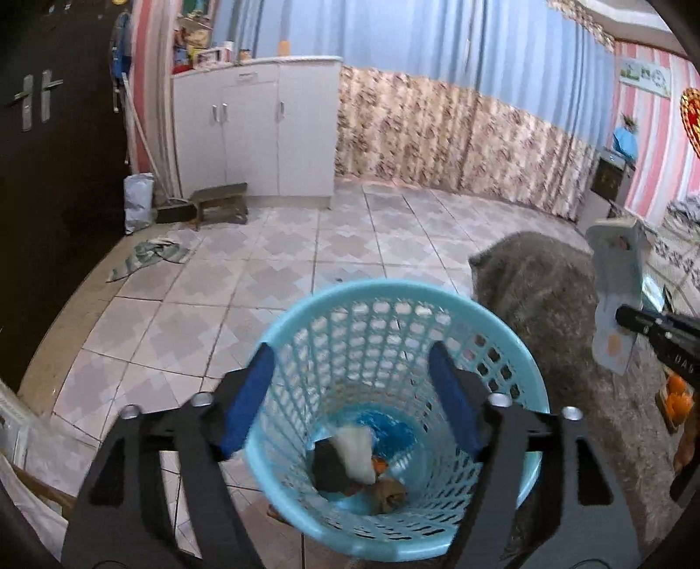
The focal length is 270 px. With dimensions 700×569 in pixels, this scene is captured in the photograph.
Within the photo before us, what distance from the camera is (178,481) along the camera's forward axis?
42.1cm

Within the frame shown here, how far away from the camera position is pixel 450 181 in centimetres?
214.6

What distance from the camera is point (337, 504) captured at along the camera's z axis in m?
0.26

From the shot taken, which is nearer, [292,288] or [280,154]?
[292,288]

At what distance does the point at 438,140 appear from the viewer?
191.5cm

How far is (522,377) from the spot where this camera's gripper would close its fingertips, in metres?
0.18

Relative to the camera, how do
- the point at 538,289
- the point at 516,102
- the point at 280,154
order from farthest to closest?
1. the point at 516,102
2. the point at 280,154
3. the point at 538,289

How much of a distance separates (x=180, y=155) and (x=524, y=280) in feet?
5.79

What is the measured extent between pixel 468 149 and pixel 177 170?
2.21 m

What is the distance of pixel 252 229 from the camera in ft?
4.47

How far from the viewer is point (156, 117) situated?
1.06m

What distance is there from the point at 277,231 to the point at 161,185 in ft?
2.82

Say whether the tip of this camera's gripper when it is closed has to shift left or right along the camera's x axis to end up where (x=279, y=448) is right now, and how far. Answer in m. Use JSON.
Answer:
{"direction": "left", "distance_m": 0.059}

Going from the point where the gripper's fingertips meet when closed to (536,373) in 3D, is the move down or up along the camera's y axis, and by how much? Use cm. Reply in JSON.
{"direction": "down", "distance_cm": 4.9}

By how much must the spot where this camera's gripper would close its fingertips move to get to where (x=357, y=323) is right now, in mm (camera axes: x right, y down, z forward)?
(9, 12, 160)

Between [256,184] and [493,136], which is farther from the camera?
[493,136]

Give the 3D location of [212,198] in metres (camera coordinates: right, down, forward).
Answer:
(-0.755, -0.444, 1.314)

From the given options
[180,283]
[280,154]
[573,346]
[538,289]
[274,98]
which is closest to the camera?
[573,346]

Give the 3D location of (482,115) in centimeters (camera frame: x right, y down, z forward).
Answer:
(110.8, -136.1, 175.1)

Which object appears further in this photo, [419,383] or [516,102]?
[516,102]

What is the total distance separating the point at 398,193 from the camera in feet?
6.52

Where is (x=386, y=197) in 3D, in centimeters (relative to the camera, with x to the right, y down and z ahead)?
(27.4, -60.1, 190.8)

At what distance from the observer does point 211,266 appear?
108.9 cm

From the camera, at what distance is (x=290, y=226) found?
141.8cm

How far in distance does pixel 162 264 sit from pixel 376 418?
1.20 meters

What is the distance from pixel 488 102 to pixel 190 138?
2222mm

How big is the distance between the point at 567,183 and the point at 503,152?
2.969 ft
